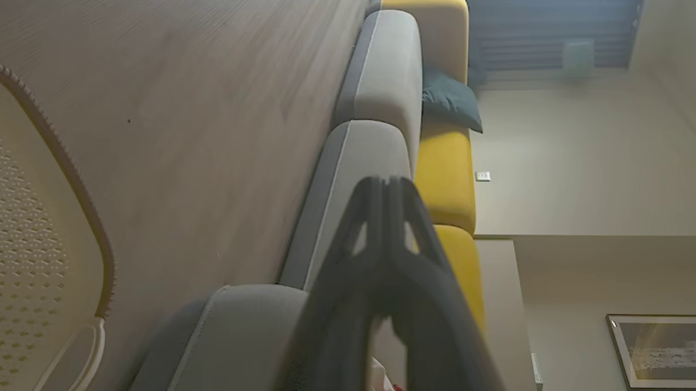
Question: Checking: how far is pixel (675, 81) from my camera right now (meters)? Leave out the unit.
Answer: 3.31

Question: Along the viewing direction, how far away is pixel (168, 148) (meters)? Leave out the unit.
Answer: 0.92

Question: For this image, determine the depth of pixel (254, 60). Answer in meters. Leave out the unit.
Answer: 1.29

